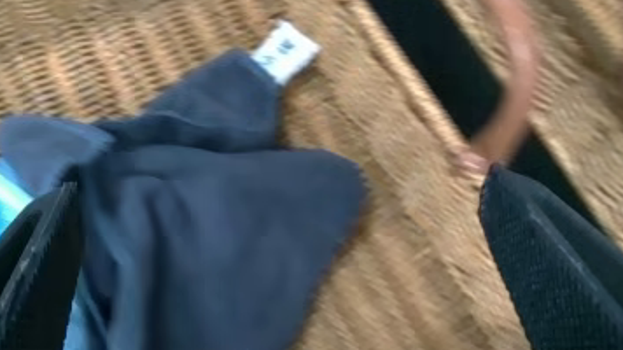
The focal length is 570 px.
Is the spot at pixel 0,300 nearer the camera than the spot at pixel 350,158 is? -> Yes.
Is the spot at pixel 114,158 nearer the camera than the spot at pixel 429,251 is? -> Yes.
Is the spot at pixel 55,137 nearer the camera than the spot at pixel 111,69 is? -> Yes.
If you measured straight from the spot at pixel 55,137 to the spot at pixel 429,251 with a ruler, what would you get? -> Approximately 190 millimetres.
What's the depth of the spot at pixel 231,294 in this frame? -> Approximately 240 millimetres.
Please compute the straight-line distance between the spot at pixel 0,300 and the spot at pixel 111,69. -> Approximately 259 millimetres.
